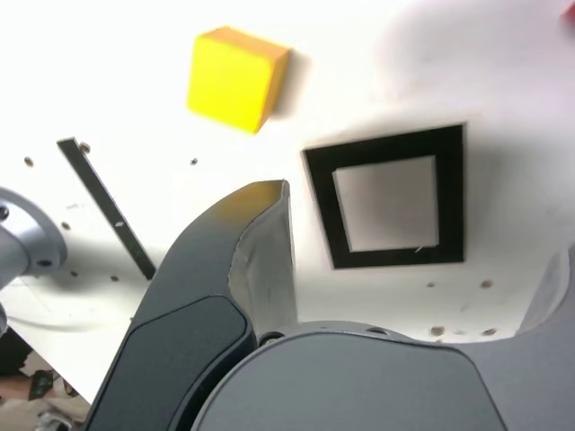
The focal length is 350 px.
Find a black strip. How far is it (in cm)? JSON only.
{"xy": [440, 143], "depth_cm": 20.7}
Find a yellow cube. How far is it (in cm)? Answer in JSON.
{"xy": [238, 67], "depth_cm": 16.8}
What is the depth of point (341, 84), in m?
0.201
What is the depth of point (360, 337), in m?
0.062
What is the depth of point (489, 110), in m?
0.191
